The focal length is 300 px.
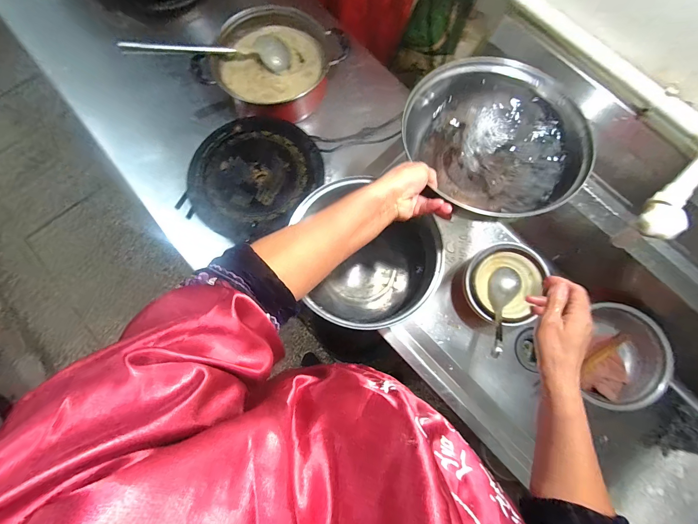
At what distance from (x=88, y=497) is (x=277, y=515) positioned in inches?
3.18

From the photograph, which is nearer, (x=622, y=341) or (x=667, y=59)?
(x=667, y=59)

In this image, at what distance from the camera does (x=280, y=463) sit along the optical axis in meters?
0.17

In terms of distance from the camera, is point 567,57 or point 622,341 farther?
point 622,341

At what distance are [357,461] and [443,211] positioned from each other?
11.65 inches

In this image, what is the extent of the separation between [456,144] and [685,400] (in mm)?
968

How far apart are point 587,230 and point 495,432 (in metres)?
0.64

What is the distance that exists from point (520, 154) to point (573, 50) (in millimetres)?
284

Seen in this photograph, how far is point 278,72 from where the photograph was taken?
71.7 centimetres

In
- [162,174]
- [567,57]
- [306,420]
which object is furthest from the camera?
[162,174]

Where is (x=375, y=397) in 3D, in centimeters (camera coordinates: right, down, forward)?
(2.3, 11.6, 25.9)

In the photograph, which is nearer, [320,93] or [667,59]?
[667,59]

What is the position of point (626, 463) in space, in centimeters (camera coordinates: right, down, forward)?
(74.1, 53.8, 79.8)

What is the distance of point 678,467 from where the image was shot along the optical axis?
0.77 metres

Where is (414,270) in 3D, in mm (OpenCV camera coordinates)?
(131, 18, 605)

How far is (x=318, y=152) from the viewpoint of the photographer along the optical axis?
0.65 metres

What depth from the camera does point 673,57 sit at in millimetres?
472

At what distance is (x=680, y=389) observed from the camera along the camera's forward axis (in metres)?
0.81

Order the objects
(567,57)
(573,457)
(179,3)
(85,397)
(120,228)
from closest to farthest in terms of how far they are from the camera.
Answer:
(85,397), (573,457), (567,57), (179,3), (120,228)

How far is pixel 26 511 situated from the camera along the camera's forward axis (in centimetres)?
12.4

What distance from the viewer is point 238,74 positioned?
0.71m

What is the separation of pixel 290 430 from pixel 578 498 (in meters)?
0.34

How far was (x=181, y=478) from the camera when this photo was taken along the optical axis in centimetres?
14.8
